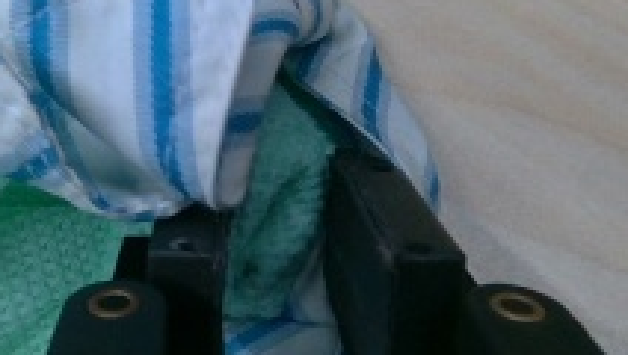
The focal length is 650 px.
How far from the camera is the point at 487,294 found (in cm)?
7.1

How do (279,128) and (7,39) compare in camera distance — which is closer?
(7,39)

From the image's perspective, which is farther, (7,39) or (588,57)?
(588,57)

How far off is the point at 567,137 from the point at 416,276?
0.07 m

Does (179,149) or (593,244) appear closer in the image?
(179,149)

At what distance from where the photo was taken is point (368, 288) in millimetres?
76

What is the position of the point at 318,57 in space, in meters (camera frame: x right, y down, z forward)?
(0.000, -0.018, 0.097)

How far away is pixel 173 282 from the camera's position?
70 mm

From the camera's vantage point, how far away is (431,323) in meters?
0.07

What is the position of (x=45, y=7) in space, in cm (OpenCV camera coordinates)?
(-3.2, -2.0, 7.2)

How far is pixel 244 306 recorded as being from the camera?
89 mm

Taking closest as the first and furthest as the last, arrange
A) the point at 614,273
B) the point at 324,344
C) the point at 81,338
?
the point at 81,338
the point at 324,344
the point at 614,273

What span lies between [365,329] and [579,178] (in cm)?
6.4

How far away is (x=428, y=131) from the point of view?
0.414 feet

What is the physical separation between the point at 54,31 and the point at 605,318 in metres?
0.10

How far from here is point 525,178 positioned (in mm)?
123

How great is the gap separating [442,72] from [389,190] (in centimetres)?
5.5

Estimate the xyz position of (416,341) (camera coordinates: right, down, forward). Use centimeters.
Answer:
(1.1, 1.8, 7.2)

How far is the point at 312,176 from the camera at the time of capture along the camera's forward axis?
92 mm

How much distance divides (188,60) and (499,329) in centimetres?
4.3

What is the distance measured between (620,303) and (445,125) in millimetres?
41

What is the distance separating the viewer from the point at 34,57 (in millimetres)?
72

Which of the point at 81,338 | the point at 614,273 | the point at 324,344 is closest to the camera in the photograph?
the point at 81,338
